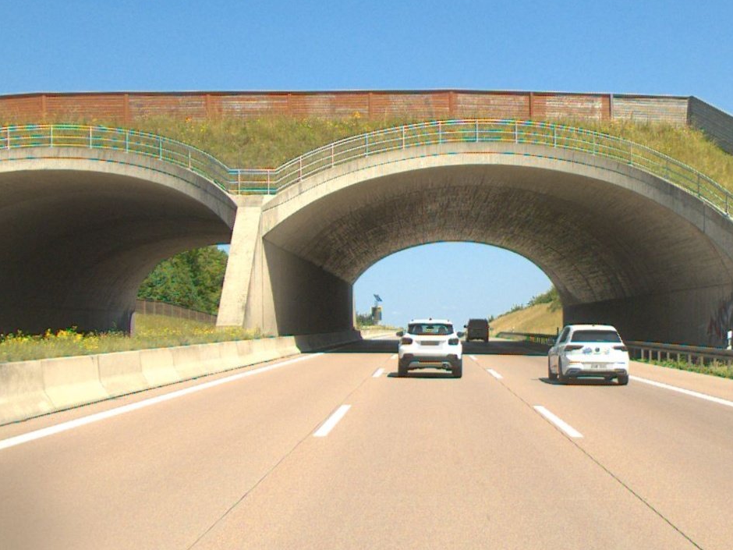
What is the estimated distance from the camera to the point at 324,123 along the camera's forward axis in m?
61.7

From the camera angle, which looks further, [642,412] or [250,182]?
[250,182]

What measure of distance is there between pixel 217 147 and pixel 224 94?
3.49m

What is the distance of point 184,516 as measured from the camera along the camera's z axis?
996 centimetres

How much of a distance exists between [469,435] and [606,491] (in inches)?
225

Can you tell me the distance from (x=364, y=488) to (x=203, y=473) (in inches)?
77.9

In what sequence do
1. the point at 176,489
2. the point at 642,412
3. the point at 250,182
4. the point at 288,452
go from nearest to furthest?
the point at 176,489, the point at 288,452, the point at 642,412, the point at 250,182

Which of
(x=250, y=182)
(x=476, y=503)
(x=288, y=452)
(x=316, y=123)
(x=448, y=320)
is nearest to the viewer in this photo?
(x=476, y=503)

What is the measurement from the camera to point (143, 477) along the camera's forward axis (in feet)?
40.9

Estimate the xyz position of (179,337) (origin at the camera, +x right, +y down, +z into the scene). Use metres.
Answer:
(-5.01, 1.61, 34.42)

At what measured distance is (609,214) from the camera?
65391 mm

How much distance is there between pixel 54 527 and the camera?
953 cm

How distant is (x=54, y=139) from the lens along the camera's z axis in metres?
60.2

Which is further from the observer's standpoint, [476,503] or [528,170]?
[528,170]

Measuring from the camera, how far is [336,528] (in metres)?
9.35

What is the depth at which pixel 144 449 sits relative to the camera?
15039mm

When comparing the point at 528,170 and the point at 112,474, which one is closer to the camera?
the point at 112,474

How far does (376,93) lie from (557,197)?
11.9m

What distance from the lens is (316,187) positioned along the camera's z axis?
185 feet

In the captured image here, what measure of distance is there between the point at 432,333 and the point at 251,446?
17050 millimetres

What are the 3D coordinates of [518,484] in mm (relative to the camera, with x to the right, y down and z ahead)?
(1456, 1908, 11950)

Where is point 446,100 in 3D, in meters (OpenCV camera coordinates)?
(3.99, -8.30, 62.78)

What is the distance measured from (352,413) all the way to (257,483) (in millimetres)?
9065
